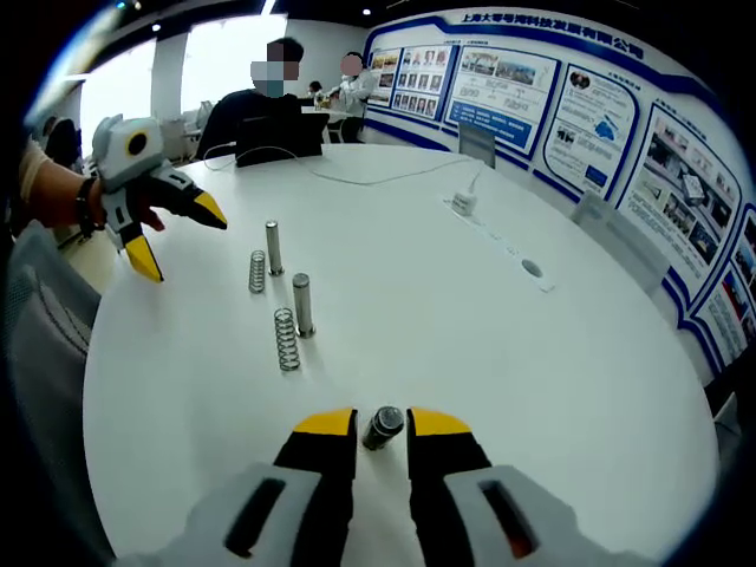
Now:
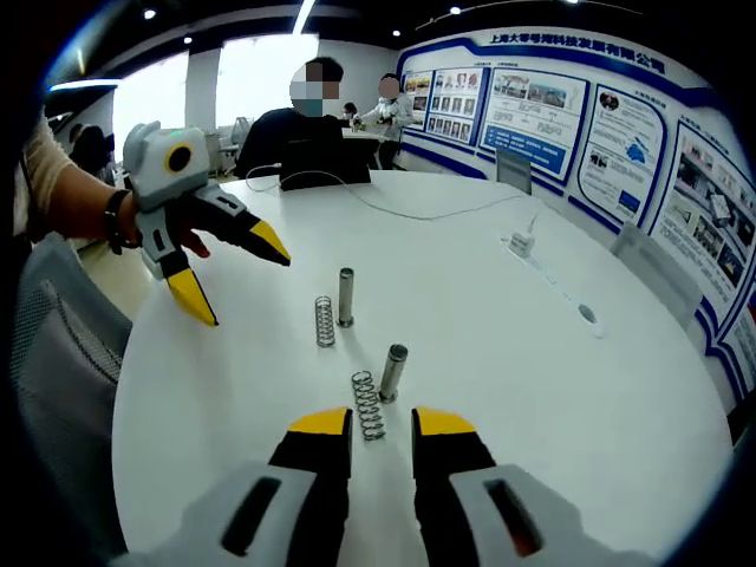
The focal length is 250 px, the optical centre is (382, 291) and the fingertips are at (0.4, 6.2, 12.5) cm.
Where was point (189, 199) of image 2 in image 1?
[146, 178]
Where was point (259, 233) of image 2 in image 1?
[202, 202]
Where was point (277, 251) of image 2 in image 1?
[216, 217]
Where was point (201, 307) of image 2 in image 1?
[150, 266]
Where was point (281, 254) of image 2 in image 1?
[219, 219]
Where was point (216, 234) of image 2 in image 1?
[169, 209]
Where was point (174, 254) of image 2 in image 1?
[131, 225]
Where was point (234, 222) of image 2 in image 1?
[182, 195]
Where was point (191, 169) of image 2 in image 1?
[148, 152]
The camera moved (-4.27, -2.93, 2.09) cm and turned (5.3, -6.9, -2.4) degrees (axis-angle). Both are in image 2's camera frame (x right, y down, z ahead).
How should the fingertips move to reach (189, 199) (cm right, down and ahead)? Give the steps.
In image 1: (146, 178)
Lens distortion: too large to triangulate
Depth by eye ≈ 16.8 cm
Right of the camera ≈ -18.0 cm
Down from the camera ≈ -8.6 cm
From the fingertips = (right, down, depth) − fingertips = (-18.0, -8.6, 16.8) − (0.4, 6.2, 12.5) = (-18.4, -14.8, 4.3) cm
Would the fingertips close on that exact spot? no
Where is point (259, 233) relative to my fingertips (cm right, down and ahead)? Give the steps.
In image 1: (202, 202)
Lens distortion: too large to triangulate
Depth by eye ≈ 18.9 cm
Right of the camera ≈ -10.5 cm
Down from the camera ≈ -5.0 cm
From the fingertips = (right, down, depth) − fingertips = (-10.5, -5.0, 18.9) − (0.4, 6.2, 12.5) = (-10.9, -11.2, 6.4) cm
Would the fingertips close on that exact spot? no
